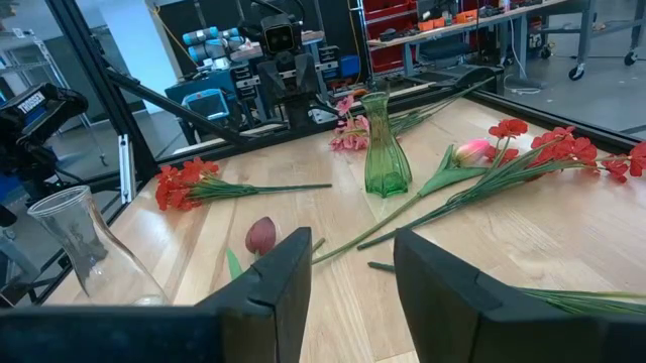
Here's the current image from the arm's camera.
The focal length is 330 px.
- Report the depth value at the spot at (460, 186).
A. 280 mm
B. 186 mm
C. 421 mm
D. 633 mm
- C
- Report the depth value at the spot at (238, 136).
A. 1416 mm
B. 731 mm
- B
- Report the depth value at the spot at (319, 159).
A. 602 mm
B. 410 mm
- A
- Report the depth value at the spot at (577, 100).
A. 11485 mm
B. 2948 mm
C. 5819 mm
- B
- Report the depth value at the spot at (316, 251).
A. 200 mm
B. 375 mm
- B
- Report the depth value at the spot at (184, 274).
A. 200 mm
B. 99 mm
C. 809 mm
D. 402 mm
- D
